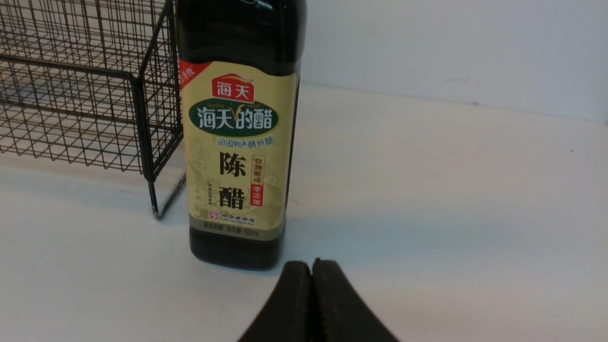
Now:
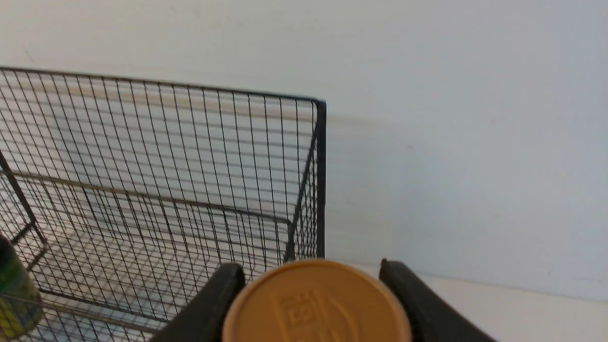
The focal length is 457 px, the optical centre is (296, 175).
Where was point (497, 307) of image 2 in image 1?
[373, 101]
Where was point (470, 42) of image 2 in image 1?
out of view
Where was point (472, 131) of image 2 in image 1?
out of view
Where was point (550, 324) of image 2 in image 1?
[415, 109]
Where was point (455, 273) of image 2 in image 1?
[341, 77]
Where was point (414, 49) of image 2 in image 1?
out of view
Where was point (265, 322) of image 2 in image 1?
moved
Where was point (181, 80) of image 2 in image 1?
out of view
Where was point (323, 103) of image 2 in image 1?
out of view
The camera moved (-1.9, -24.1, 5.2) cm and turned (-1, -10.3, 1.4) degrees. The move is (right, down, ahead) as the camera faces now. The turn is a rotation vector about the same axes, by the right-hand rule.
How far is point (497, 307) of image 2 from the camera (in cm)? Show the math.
Match in image 1: (373, 101)
Lens distortion: small
With the camera's turn undone = (373, 101) rotated by (1, 10.3, -1.4) degrees = (459, 86)
Disparity in y = 86 - 307 = -221 px
Pixels from centre = 86 - 175 = -89 px
Depth = (focal length * move down - pixels from centre * move ahead) / disparity = (457 * (-24.1) - (-89) * 5.2) / (-221) = (-11013.7 - (-462.8)) / (-221) = -10550.9 / (-221) = 47.7 cm
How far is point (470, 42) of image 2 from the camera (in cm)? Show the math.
Match in image 1: out of view, so can't triangulate
Depth ~ 34.6 cm
